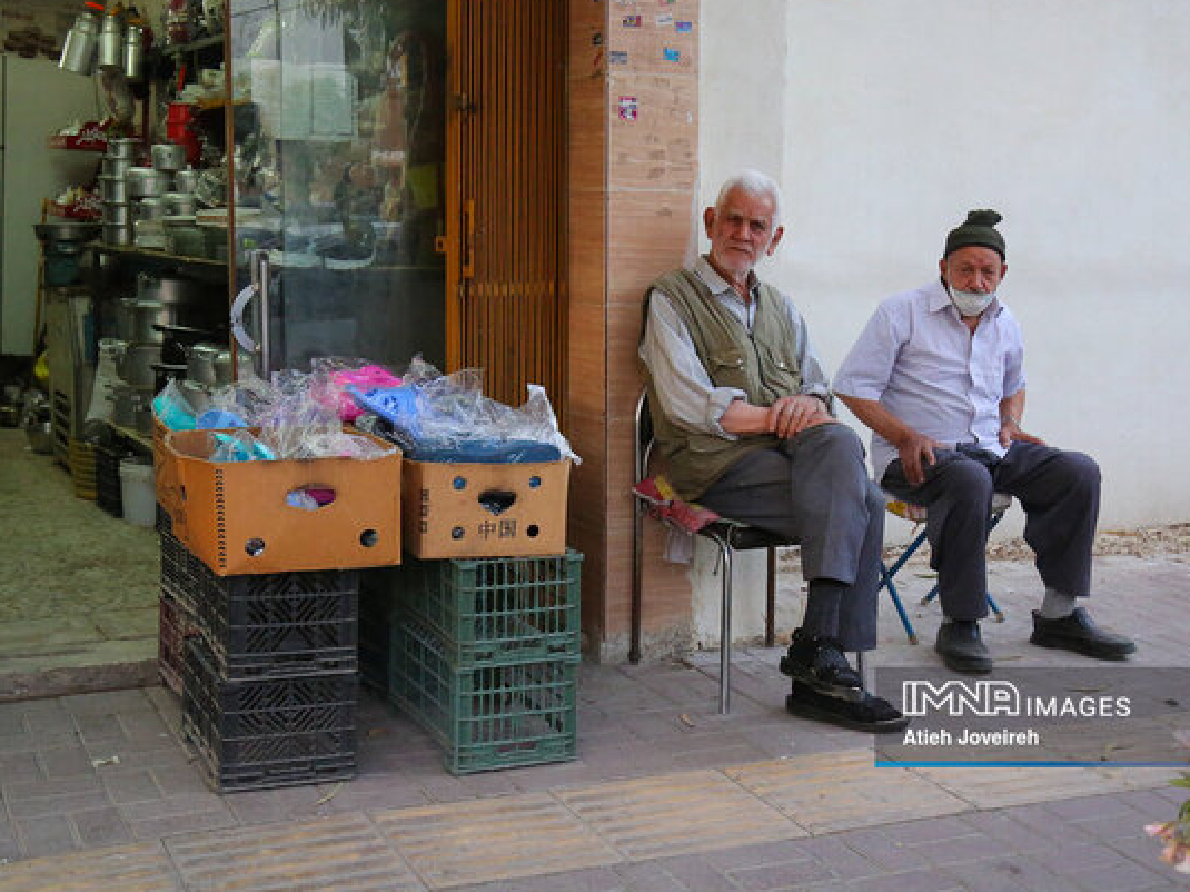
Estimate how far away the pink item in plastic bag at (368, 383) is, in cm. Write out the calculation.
Edge pixels: (337, 414), (391, 371)
Actual size ≈ 20.7 cm
Size in pixels = √((391 − 337)² + (414 − 371)²) = 69 px
Focal length ≈ 1490 px
Depth = focal length × actual size / size in pixels = 1490 × 20.7 / 69 = 447.0 cm
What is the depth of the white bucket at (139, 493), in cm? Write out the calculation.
Edge pixels: (136, 459), (140, 526)
Actual size ≈ 30.1 cm
Size in pixels = √((140 − 136)² + (526 − 459)²) = 67 px
Depth = focal length × actual size / size in pixels = 1490 × 30.1 / 67 = 669.4 cm
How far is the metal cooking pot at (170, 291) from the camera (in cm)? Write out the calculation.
Edge pixels: (136, 286), (196, 294)
Actual size ≈ 26.7 cm
Size in pixels = √((196 − 136)² + (294 − 286)²) = 61 px
Depth = focal length × actual size / size in pixels = 1490 × 26.7 / 61 = 652.2 cm
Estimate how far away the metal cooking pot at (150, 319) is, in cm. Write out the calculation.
Edge pixels: (118, 318), (172, 318)
Actual size ≈ 24.5 cm
Size in pixels = 172 − 118 = 54 px
Depth = focal length × actual size / size in pixels = 1490 × 24.5 / 54 = 676.0 cm
